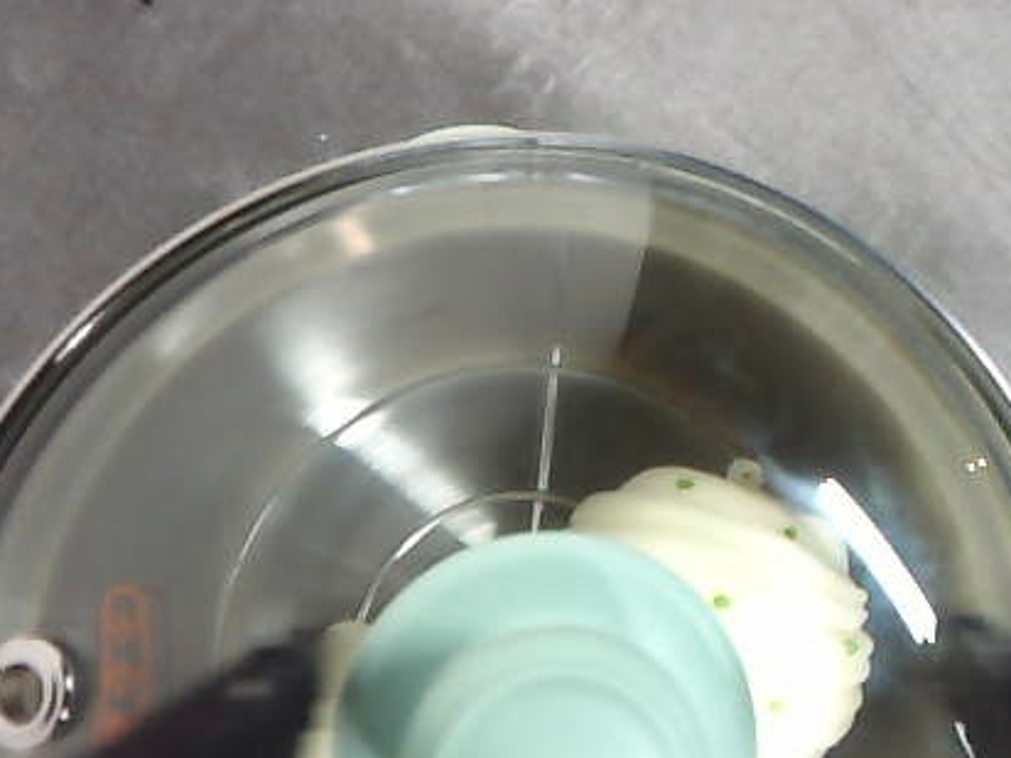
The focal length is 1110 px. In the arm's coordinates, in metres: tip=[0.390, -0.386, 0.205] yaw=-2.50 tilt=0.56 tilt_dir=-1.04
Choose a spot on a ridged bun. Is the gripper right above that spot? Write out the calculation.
Ridged bun: pixel (776, 594)
Where the gripper would land: (643, 656)
Offset right in the picture: about 0.023 m
Offset up in the picture: about 0.007 m
Picture right, in the arm's axes = (cos(yaw), sin(yaw)) = (cos(-2.50), sin(-2.50)) = (-0.801, -0.598)
Picture up, in the arm's axes = (-sin(yaw), cos(yaw)) = (0.598, -0.801)
Move = offset right * picture right + offset up * picture up = 0.023 * (-0.801, -0.598) + 0.007 * (0.598, -0.801) = (-0.014, -0.019) m
Target = tip + move = (0.390, -0.386) + (-0.014, -0.019) = (0.376, -0.405) m
Distance to move = sqrt((-0.014)^2 + (-0.019)^2) = 0.024 m
Lined up (within 0.02 m)? 0.024 >= 0.02, so no
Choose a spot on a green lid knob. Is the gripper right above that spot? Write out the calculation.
Green lid knob: pixel (545, 742)
Where the gripper would land: (643, 656)
Offset right in the picture: about -0.010 m
Offset up in the picture: about -0.007 m
Picture right, in the arm's axes = (cos(yaw), sin(yaw)) = (cos(-2.50), sin(-2.50)) = (-0.801, -0.598)
Picture up, in the arm's axes = (-sin(yaw), cos(yaw)) = (0.598, -0.801)
Move = offset right * picture right + offset up * picture up = -0.010 * (-0.801, -0.598) + (-0.007) * (0.598, -0.801) = (0.004, 0.012) m
Target = tip + move = (0.390, -0.386) + (0.004, 0.012) = (0.394, -0.374) m
Distance to move = sqrt(0.004^2 + 0.012^2) = 0.013 m
Lined up (within 0.02 m)? 0.013 < 0.02, so yes
